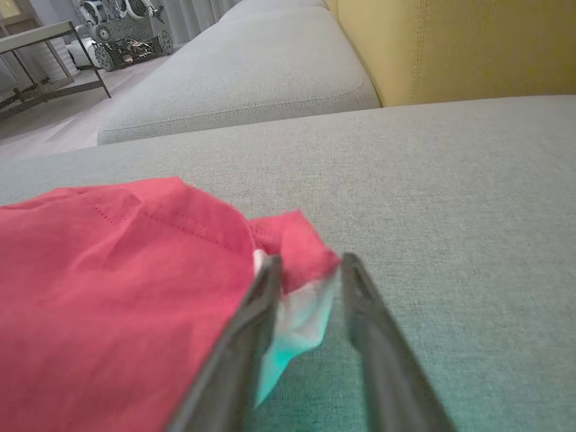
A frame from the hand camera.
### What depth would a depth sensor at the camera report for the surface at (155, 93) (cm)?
61.8 centimetres

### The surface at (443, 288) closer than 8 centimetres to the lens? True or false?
False

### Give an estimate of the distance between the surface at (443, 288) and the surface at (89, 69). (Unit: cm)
387.1 centimetres

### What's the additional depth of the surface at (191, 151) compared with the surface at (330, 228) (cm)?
13.3 centimetres

